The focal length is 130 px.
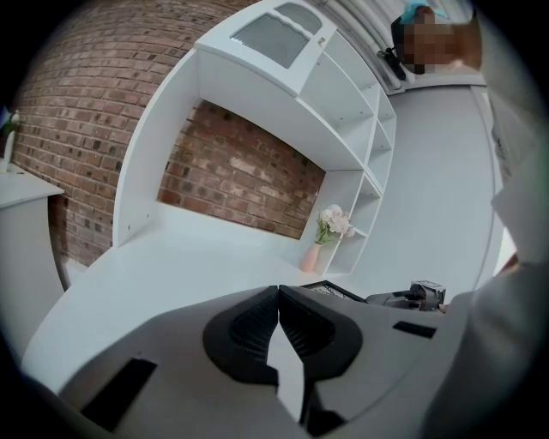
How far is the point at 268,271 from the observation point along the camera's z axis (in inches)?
16.43

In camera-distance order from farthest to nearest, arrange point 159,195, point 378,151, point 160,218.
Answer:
point 378,151 → point 159,195 → point 160,218

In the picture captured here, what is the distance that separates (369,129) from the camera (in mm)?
448

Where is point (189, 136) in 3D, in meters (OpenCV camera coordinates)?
(-0.344, -0.335, 0.410)

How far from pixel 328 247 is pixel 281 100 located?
0.549 meters

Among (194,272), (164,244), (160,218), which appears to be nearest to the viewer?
(194,272)

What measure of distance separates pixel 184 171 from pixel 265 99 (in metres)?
0.396

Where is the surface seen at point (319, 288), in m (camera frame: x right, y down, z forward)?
(0.103, 0.160, 0.277)

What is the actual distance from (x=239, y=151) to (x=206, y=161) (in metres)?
0.149

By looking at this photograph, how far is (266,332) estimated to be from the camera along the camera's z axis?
0.279 ft

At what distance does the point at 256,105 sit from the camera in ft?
1.094

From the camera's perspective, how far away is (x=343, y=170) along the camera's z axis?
0.560 metres

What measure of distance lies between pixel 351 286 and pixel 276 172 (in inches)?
25.48

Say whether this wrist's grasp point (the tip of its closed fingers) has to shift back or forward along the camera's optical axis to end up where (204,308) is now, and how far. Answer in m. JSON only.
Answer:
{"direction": "back", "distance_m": 0.047}

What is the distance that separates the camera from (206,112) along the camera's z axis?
0.406 meters

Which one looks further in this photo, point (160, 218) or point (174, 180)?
point (174, 180)

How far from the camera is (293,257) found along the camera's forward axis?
630mm

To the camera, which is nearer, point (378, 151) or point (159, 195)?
point (159, 195)

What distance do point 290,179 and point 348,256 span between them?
549 millimetres

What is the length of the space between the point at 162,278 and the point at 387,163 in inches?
41.87

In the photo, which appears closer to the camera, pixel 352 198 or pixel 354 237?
pixel 352 198

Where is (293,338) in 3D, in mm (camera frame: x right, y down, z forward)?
(15, 95, 83)

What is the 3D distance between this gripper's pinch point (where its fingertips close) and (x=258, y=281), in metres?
0.264

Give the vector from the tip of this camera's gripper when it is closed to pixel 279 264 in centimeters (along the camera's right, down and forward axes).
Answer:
(0.6, 11.9, 38.4)

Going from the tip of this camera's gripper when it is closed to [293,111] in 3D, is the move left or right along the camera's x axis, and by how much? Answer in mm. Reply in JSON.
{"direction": "right", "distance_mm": 46}

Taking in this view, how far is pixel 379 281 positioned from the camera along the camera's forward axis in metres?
0.729

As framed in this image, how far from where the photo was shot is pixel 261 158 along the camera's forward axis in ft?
1.871
